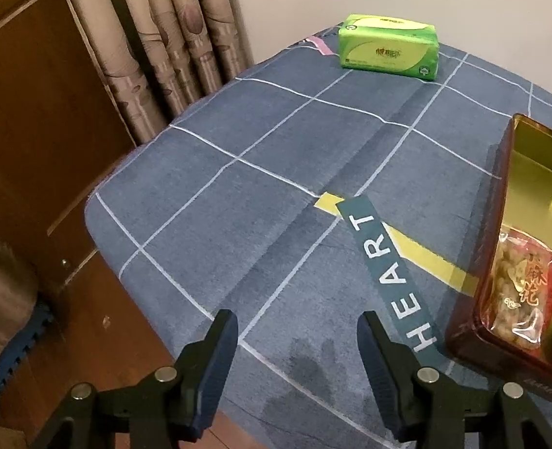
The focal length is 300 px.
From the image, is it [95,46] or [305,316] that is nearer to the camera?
[305,316]

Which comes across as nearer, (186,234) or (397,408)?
(397,408)

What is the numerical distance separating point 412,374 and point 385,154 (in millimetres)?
224

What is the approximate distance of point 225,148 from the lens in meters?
0.300

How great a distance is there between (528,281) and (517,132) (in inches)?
7.05

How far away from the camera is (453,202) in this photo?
218 millimetres

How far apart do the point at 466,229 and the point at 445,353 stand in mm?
102

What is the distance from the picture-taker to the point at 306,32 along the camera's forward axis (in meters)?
0.608

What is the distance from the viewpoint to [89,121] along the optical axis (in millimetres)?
683

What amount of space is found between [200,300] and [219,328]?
11.6 centimetres

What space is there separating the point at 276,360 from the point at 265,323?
0.026 metres

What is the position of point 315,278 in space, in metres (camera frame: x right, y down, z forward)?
(0.027, 0.037, 0.201)

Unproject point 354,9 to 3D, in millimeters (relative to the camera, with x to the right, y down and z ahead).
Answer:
(151, -440, 480)

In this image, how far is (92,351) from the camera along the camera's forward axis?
73.0cm

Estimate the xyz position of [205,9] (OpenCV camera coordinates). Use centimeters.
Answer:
(-19.7, -57.6, 63.4)

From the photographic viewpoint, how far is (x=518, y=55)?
311 mm

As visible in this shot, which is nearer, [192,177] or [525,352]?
[525,352]

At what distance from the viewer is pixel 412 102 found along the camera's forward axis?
0.302m

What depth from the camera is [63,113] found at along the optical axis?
0.608m

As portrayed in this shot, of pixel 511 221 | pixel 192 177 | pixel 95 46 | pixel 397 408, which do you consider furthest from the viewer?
pixel 95 46

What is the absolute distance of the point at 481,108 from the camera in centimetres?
28.6

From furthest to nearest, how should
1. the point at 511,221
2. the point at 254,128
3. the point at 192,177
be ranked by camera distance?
the point at 254,128
the point at 192,177
the point at 511,221

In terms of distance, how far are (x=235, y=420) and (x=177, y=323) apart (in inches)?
3.15
